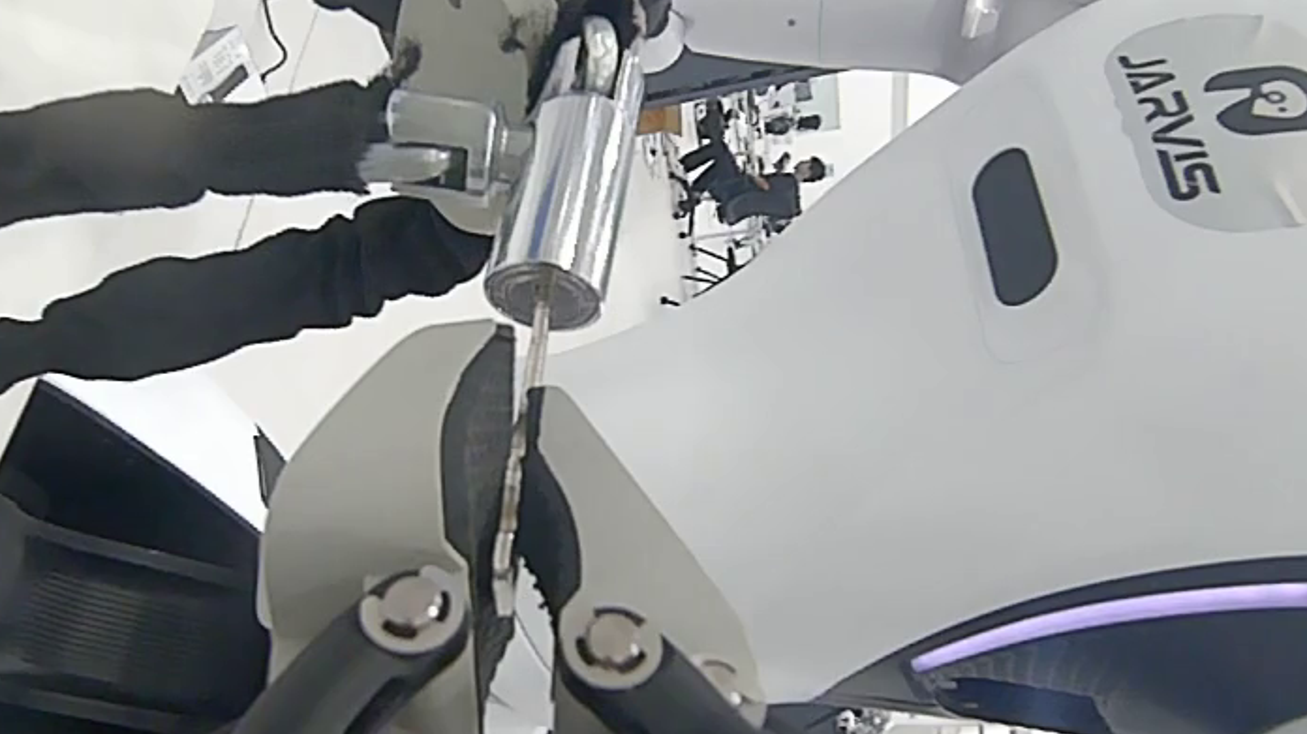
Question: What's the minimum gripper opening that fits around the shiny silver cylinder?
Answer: 1.5 centimetres

